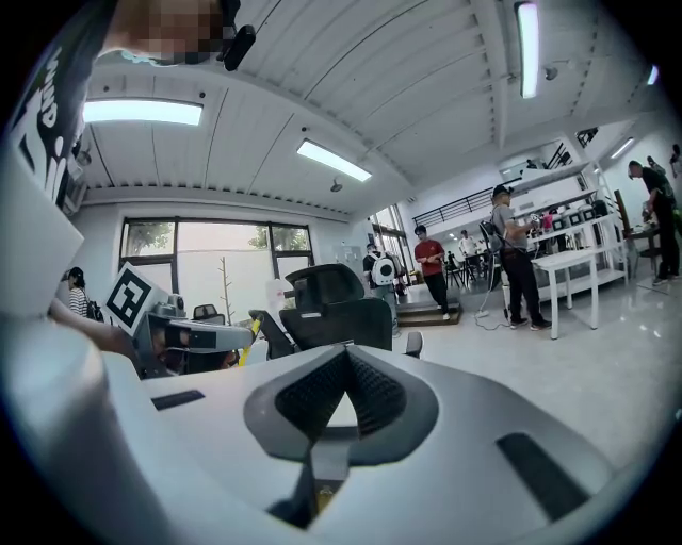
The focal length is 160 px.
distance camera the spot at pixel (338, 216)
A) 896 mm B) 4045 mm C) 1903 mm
B

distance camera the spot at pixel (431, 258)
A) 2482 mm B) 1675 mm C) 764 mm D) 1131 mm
A

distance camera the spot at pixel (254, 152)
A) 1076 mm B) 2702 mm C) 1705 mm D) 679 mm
C

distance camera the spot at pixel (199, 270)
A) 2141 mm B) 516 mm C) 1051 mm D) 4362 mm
A

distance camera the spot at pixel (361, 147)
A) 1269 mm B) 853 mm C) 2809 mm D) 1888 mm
D

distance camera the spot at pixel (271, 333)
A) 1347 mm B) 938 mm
A

